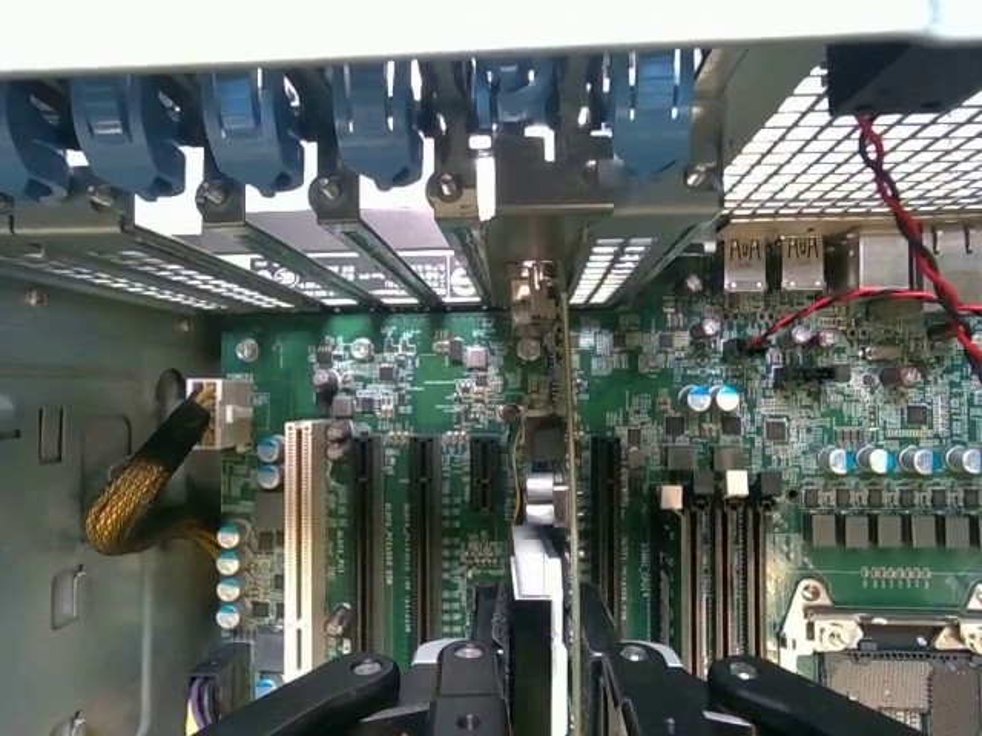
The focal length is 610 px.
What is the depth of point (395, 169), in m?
0.09
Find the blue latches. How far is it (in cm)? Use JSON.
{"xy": [376, 115], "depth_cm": 8.7}
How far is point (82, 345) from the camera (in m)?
0.16
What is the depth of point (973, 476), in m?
0.20
